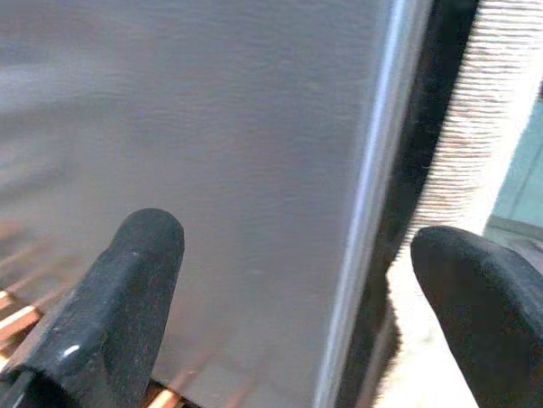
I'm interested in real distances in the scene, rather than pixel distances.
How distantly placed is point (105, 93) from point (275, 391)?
7.29 inches

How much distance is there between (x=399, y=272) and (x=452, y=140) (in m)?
0.054

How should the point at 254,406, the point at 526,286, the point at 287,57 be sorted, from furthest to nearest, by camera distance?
the point at 254,406 → the point at 287,57 → the point at 526,286

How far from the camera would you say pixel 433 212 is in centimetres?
13.2

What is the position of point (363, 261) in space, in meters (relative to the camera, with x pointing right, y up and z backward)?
(0.037, -0.023, -0.147)

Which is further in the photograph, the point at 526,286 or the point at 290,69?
the point at 290,69

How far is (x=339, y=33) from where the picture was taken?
0.390ft

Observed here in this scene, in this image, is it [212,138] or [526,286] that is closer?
[526,286]

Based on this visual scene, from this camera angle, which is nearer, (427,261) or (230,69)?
(427,261)

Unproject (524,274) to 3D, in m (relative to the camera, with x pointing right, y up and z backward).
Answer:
(0.047, -0.013, -0.067)

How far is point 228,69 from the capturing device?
0.143m

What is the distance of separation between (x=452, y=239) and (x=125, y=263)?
0.071 meters

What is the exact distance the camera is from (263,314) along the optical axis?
0.190 meters

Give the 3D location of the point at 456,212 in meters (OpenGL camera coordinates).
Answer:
(0.067, -0.003, -0.132)

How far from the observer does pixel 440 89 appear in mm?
113

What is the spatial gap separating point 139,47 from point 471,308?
0.157 meters

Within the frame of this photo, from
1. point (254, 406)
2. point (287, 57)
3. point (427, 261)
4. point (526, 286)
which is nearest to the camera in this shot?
point (526, 286)

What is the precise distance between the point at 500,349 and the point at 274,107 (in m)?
0.105

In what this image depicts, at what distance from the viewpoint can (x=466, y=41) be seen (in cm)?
10.7

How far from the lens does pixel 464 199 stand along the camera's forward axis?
13.0cm

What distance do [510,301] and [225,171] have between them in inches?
4.80

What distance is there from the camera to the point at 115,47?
6.54 inches

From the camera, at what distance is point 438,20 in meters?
0.106
